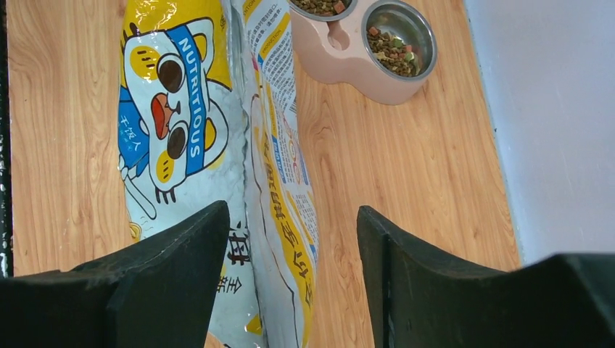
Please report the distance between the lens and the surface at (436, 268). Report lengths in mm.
69
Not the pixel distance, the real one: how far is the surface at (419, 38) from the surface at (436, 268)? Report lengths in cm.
51.3
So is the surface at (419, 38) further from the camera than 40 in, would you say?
no
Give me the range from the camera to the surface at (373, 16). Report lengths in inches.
18.6
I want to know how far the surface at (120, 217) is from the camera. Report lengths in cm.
34.9
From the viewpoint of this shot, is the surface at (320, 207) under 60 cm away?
yes
